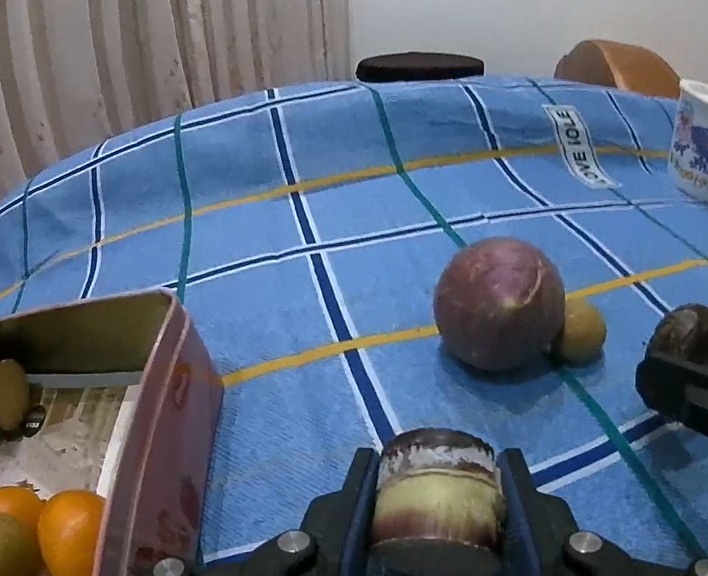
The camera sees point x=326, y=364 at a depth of 0.171m.
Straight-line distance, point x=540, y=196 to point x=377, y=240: 0.126m.
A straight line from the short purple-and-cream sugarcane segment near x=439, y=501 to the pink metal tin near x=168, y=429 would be 0.085m long.
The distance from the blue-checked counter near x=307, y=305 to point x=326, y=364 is 0.039m.
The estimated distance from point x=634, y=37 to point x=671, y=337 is 2.634m.
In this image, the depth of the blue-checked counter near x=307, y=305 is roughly 0.200m.
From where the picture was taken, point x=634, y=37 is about 1.735m away.
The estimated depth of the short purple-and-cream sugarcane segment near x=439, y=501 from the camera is 0.086m.
